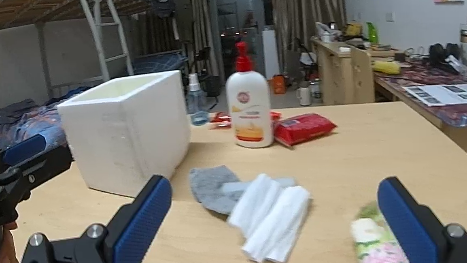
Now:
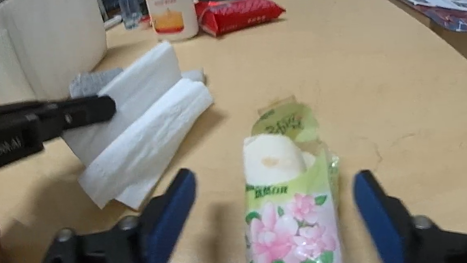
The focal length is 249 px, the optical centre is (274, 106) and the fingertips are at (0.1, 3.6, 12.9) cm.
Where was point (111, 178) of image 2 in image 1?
[264, 244]
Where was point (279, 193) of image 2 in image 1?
[376, 243]
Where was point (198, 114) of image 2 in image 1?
[305, 208]
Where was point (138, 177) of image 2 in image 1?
[278, 243]
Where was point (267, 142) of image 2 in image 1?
[364, 222]
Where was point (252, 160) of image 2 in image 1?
[359, 230]
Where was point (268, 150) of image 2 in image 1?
[366, 225]
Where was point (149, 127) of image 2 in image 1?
[280, 213]
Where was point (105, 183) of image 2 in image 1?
[261, 247]
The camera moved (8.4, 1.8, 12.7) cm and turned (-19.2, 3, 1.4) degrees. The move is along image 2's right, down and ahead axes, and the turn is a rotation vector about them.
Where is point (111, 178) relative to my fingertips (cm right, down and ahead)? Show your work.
Match in image 1: (264, 244)
Lens distortion: too large to triangulate
Estimated depth: about 12.9 cm
Right of the camera: about -10.4 cm
Down from the camera: about 4.6 cm
From the fingertips = (right, down, depth) - fingertips = (-10.4, 4.6, 12.9) - (0.1, 3.6, 12.9) = (-10.5, 1.0, 0.0) cm
Between the fingers? no
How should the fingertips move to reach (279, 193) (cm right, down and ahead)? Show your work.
Match in image 1: (376, 243)
Lens distortion: too large to triangulate
Estimated depth: about 10.1 cm
Right of the camera: about 0.2 cm
Down from the camera: about 3.7 cm
From the fingertips = (right, down, depth) - fingertips = (0.2, 3.7, 10.1) - (0.1, 3.6, 12.9) = (0.1, 0.1, -2.8) cm
Between the fingers? maybe
